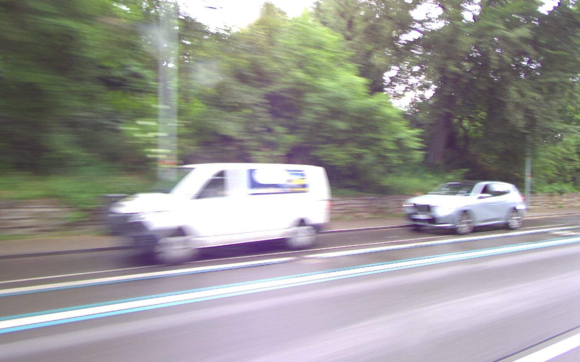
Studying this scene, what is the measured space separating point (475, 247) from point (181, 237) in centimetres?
660

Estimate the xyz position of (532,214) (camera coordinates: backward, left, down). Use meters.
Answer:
(-17.91, -11.14, 1.50)

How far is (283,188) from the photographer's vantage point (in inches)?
342

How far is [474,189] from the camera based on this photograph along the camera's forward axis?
43.8ft

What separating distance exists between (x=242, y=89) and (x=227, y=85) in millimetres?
603

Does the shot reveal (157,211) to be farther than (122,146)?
No

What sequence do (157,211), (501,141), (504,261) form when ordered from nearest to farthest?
(157,211)
(504,261)
(501,141)

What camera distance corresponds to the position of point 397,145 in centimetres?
1623

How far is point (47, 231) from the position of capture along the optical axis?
9.37 meters

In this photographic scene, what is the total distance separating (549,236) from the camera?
11051mm

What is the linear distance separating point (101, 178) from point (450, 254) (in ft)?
29.9

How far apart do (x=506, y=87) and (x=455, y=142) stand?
15660 mm

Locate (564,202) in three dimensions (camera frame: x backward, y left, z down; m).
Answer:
(-25.04, -17.59, 1.32)

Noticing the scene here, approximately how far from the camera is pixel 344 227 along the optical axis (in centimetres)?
1220

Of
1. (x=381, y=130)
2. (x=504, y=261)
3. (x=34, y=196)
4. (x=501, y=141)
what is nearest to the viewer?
(x=504, y=261)

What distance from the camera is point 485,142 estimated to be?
1950cm

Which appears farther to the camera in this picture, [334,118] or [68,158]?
[334,118]

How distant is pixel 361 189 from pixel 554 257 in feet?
27.1

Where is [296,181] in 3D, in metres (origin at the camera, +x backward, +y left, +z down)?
(-8.95, -0.15, 0.01)

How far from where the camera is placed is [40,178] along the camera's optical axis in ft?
33.3

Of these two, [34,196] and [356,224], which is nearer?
[34,196]

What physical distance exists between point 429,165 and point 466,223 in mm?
10559

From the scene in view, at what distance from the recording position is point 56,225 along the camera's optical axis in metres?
9.50
